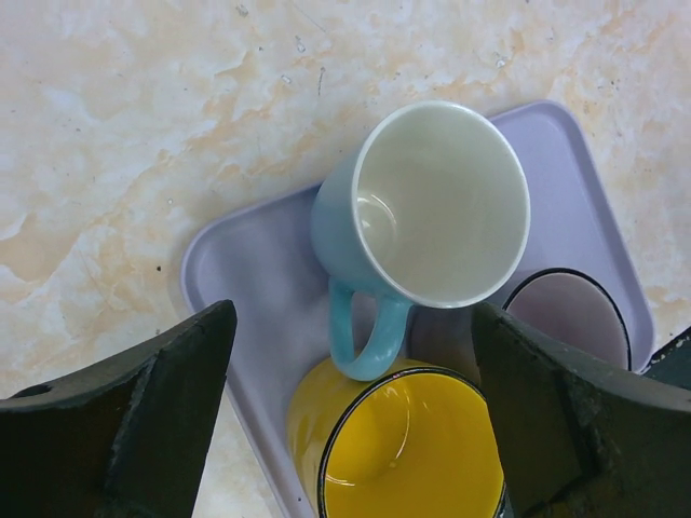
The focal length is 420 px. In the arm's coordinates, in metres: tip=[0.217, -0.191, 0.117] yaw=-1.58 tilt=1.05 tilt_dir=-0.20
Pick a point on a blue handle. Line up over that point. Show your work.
Blue handle: at (382, 348)
Spot straight below the gripper: (300, 316)
Gap right in the image ≈ 0.015 m
Gap up in the image ≈ -0.013 m
Image right, in the arm's axes = (cos(yaw), sin(yaw)) = (cos(-1.58), sin(-1.58)) = (-0.009, -1.000)
Image up, in the arm's axes = (-sin(yaw), cos(yaw)) = (1.000, -0.009)
Move = gap right · image right + gap up · image up = 0.015 · (-0.009, -1.000) + (-0.013) · (1.000, -0.009) = (-0.013, -0.015) m
Goal = tip + move = (0.217, -0.191) + (-0.013, -0.015) = (0.204, -0.206) m
Distance to move = √((-0.013)² + (-0.015)²) = 0.01985 m
Already lined up (within 0.02 m)? 0.01985 < 0.02, so yes
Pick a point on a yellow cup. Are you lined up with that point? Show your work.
Yellow cup: at (400, 445)
Spot straight below the gripper: (300, 316)
Gap right in the image ≈ 0.060 m
Gap up in the image ≈ -0.074 m
Image right, in the arm's axes = (cos(yaw), sin(yaw)) = (cos(-1.58), sin(-1.58)) = (-0.009, -1.000)
Image up, in the arm's axes = (-sin(yaw), cos(yaw)) = (1.000, -0.009)
Move = gap right · image right + gap up · image up = 0.060 · (-0.009, -1.000) + (-0.074) · (1.000, -0.009) = (-0.075, -0.059) m
Goal = tip + move = (0.217, -0.191) + (-0.075, -0.059) = (0.142, -0.250) m
Distance to move = √((-0.075)² + (-0.059)²) = 0.095 m
Lined up (within 0.02 m)? 0.095 ≥ 0.02, so no
